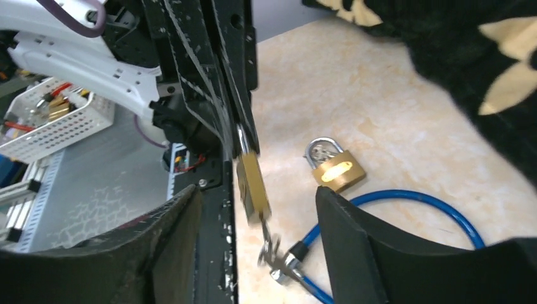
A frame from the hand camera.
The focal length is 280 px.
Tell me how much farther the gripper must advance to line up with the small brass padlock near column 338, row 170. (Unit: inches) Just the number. 6.4
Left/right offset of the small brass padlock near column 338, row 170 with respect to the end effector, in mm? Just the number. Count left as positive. -108
